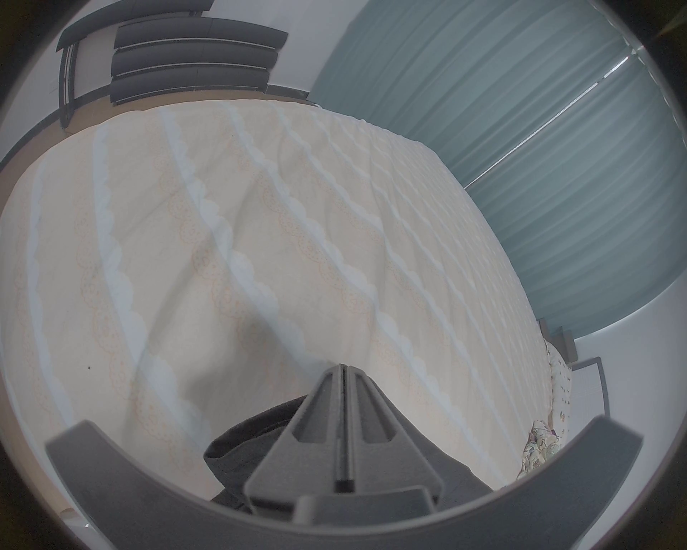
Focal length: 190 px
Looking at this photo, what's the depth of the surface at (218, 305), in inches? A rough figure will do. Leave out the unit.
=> 4
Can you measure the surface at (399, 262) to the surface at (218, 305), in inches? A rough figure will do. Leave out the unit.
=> 7
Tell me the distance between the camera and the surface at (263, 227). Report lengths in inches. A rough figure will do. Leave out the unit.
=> 5
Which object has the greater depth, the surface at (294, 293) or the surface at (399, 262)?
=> surface at (399, 262)
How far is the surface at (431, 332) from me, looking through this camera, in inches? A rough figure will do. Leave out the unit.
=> 7
